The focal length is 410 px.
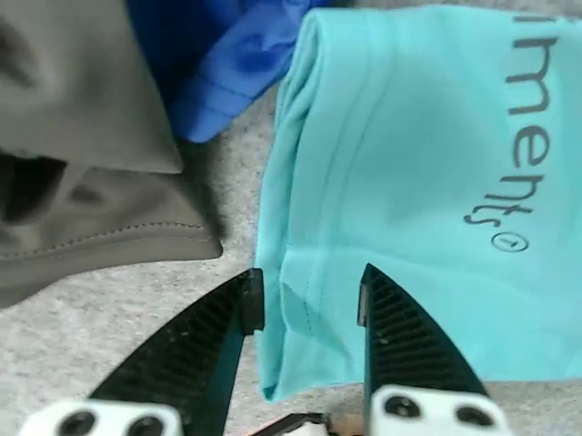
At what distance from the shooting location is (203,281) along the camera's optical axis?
164mm

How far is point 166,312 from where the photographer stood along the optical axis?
0.569 ft

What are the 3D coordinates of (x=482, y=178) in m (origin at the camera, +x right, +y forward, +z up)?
(0.059, 0.122, 0.011)

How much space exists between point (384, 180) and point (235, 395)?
143 mm

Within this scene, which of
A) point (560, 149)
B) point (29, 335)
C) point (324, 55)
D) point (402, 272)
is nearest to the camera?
point (324, 55)

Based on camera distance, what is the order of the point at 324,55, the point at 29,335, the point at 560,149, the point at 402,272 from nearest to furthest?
the point at 324,55 → the point at 560,149 → the point at 402,272 → the point at 29,335

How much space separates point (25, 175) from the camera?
101 mm

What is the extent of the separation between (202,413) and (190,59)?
0.080 m

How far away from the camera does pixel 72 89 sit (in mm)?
60

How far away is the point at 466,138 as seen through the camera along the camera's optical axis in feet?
0.371

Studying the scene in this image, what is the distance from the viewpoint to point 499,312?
164 millimetres

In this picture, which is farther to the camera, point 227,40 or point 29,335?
point 29,335

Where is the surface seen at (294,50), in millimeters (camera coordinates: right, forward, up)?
(3, 101, 40)

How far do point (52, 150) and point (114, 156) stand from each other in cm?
1.3

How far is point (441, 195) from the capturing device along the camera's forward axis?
127 mm

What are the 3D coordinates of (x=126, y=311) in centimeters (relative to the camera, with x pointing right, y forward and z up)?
(-6.4, 17.1, -4.0)

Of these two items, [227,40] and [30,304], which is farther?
[30,304]

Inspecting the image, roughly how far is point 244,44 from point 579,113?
0.092 meters

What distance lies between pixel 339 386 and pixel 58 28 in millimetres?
196

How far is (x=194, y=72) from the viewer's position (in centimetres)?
10.1

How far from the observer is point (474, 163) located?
11.9cm

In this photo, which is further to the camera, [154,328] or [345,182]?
[154,328]

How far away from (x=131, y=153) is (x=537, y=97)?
0.104 meters
